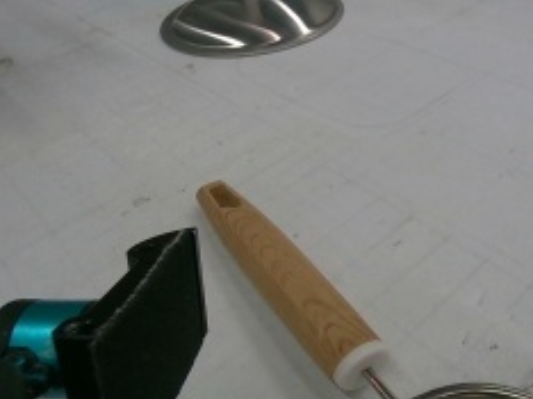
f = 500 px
I'm about to grab the handle. How wide is it? Answer in centimeters. Answer in a sentence.

It's about 1.9 cm across.

How far into the scene is the handle, counting from the camera? Answer in centimeters. Tell me briefly.

Roughly 15.2 cm.

